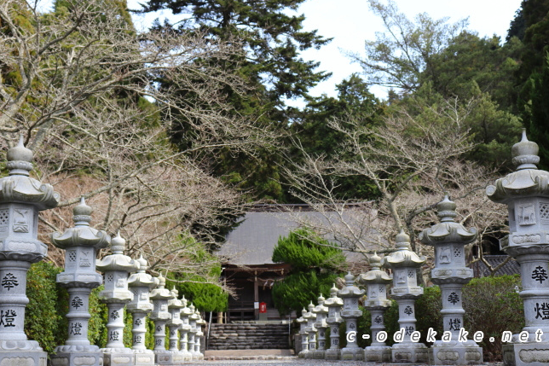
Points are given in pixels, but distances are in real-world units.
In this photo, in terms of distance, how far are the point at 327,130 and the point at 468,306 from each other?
24145 mm

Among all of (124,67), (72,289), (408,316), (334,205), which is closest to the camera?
(72,289)

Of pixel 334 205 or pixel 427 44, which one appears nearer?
pixel 334 205

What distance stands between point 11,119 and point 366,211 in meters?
16.4

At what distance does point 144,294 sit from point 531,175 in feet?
27.3

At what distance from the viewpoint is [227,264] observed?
30.4 meters

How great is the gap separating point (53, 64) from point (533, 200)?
12.5 metres

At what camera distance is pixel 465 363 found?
8822 mm

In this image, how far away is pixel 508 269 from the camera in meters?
27.4

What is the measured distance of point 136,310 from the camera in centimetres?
1249

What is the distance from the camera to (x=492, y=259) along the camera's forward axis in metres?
29.0

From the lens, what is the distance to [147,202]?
54.5 ft

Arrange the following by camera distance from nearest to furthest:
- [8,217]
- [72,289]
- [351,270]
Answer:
[8,217], [72,289], [351,270]

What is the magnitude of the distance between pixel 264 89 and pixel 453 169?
47.1 ft

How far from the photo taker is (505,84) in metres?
29.6

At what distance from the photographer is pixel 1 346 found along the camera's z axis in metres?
6.54

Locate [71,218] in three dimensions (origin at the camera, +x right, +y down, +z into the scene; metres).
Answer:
(-6.33, 1.12, 18.72)

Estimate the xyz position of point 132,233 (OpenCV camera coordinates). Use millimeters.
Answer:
(-4108, 1456, 17404)

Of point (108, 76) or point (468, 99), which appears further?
point (468, 99)

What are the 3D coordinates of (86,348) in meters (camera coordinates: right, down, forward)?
(-2.77, 2.43, 8.85)

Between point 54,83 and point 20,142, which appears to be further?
point 54,83

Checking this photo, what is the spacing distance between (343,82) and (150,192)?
2122 centimetres

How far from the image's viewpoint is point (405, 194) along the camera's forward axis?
70.8 ft
